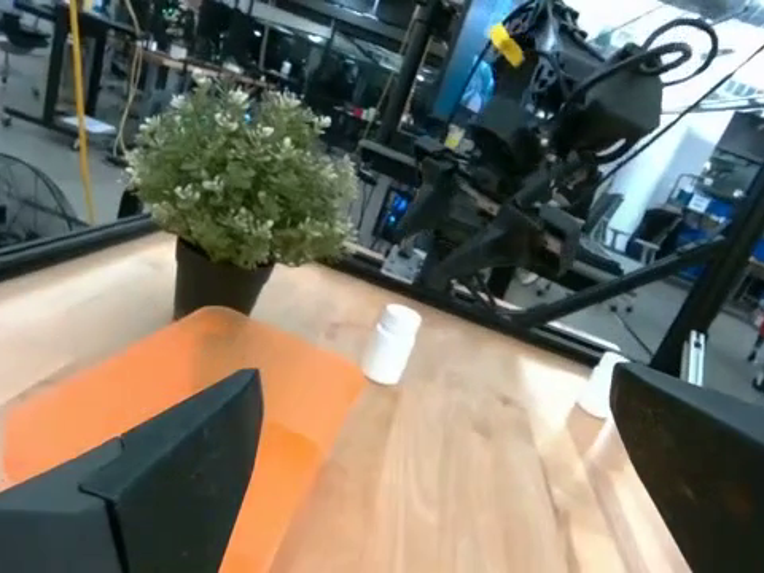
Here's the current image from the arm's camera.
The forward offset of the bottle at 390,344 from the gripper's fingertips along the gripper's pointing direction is 34.6 cm.
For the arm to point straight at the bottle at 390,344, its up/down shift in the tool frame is 15.8 cm down.
